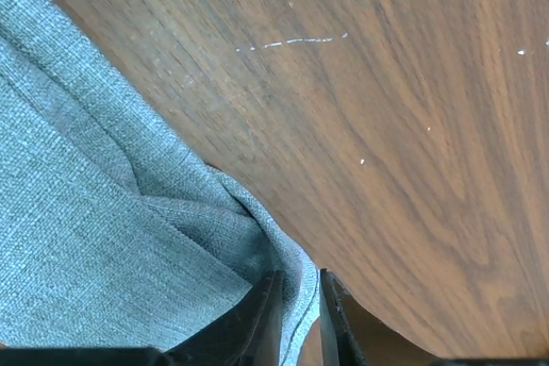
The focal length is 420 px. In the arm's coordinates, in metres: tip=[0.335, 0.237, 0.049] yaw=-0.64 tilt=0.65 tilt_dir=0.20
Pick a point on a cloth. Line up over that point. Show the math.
Cloth: pixel (99, 235)
Going straight down, the gripper lands at: (282, 262)
Offset right in the image ~ -0.060 m
Offset up in the image ~ 0.025 m
Image right, in the arm's axes = (cos(yaw), sin(yaw)) = (cos(-0.64), sin(-0.64)) = (0.802, -0.597)
Image up, in the arm's axes = (-sin(yaw), cos(yaw)) = (0.597, 0.802)
Move = offset right * image right + offset up * image up = -0.060 * (0.802, -0.597) + 0.025 * (0.597, 0.802) = (-0.033, 0.056) m
Target = tip + move = (0.335, 0.237) + (-0.033, 0.056) = (0.302, 0.293) m
Distance to move = sqrt((-0.033)**2 + 0.056**2) = 0.065 m
Lined up before moving (within 0.02 m)? 0.065 >= 0.02, so no
